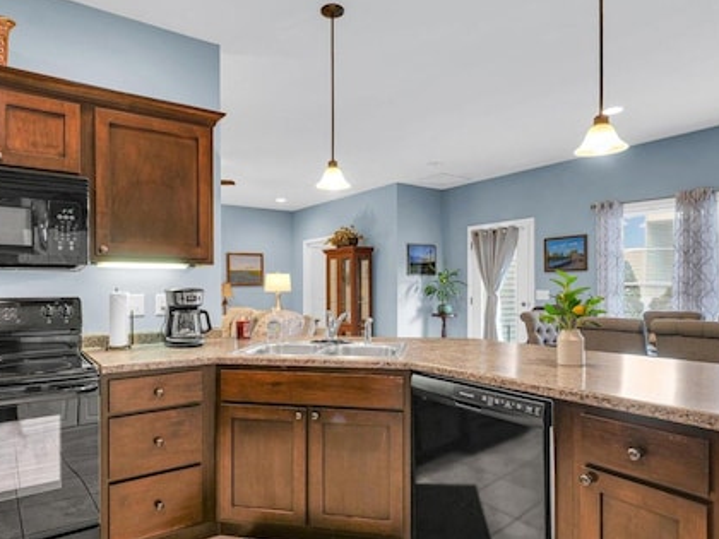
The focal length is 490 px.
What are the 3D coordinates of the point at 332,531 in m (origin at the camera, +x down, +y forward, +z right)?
(1.23, 2.27, -0.13)

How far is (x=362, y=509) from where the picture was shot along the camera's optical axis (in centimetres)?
222

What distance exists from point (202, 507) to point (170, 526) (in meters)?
0.16

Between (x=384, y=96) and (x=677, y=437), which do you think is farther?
(x=384, y=96)

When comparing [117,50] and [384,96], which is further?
[384,96]

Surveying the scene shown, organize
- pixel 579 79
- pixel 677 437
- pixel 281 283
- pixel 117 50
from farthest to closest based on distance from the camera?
pixel 281 283, pixel 579 79, pixel 117 50, pixel 677 437

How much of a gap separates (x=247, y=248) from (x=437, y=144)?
15.4 ft

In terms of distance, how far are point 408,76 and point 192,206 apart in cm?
188

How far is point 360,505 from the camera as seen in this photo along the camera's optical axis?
2.22m

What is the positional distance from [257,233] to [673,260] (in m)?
6.35

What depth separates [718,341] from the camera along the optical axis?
3.05 metres

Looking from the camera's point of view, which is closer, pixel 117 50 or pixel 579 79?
pixel 117 50

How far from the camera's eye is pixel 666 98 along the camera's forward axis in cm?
402

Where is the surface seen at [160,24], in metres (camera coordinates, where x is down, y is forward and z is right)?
(-1.41, 2.78, -1.16)

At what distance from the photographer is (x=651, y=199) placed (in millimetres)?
5183

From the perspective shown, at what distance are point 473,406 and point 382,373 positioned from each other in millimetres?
466

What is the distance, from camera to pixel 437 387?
204cm

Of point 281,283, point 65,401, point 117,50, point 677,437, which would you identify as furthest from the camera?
point 281,283

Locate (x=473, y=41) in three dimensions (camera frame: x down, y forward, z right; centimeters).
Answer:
(-140, 309, 69)

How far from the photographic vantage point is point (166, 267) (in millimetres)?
2783

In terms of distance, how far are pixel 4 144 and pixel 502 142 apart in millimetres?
4421

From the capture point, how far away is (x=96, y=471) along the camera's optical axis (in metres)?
1.96

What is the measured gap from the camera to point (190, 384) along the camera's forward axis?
7.40 ft
